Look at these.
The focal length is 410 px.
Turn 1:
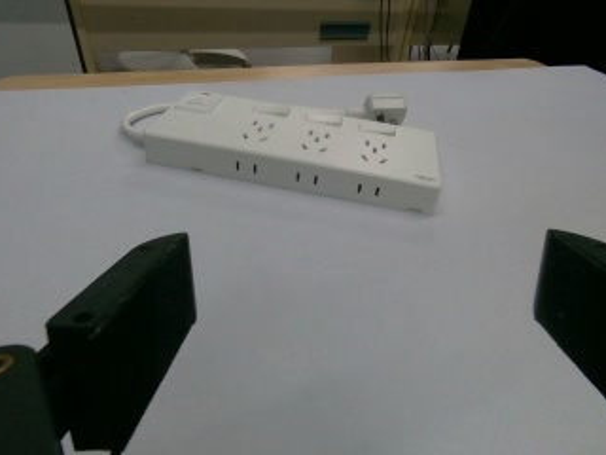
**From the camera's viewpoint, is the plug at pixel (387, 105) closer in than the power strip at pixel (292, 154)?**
no

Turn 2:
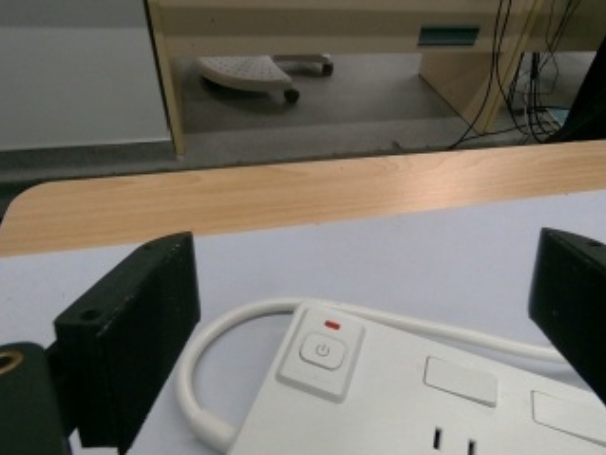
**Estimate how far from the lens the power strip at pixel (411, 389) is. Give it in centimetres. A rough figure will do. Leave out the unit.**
17

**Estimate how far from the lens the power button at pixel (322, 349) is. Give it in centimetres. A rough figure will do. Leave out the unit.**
17

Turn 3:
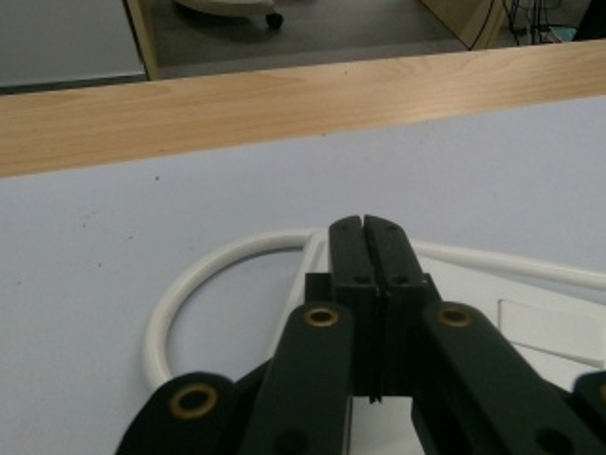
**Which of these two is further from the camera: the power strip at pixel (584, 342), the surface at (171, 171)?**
surface at (171, 171)

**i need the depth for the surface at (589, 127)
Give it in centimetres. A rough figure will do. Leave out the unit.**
22

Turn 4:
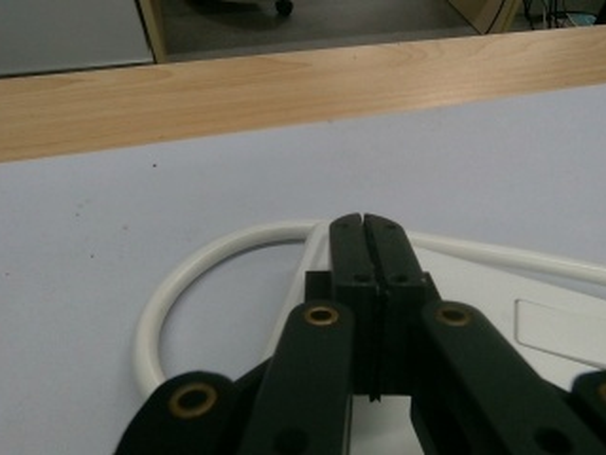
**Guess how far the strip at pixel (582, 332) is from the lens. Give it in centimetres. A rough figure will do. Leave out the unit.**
11

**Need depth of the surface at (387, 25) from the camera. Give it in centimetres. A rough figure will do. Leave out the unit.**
154

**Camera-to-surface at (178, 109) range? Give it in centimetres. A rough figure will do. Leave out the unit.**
23

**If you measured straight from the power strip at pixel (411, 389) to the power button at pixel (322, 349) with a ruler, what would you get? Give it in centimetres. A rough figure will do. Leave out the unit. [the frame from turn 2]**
4

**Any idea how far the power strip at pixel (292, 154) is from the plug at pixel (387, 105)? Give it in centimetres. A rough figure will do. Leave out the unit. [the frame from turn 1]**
12

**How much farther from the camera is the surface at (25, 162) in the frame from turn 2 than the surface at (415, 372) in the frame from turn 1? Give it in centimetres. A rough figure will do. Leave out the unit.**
113

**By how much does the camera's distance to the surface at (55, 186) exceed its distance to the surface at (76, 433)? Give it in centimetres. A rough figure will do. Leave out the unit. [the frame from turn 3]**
6

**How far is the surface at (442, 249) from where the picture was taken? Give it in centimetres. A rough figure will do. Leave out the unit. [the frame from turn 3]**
15

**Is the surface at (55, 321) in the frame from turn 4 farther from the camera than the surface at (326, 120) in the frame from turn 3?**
no

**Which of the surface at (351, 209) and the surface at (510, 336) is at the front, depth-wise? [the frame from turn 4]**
surface at (510, 336)

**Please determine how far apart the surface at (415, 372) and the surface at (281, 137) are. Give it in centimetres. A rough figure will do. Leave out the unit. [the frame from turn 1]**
19

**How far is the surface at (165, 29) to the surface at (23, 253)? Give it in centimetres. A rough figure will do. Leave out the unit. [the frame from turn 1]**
136

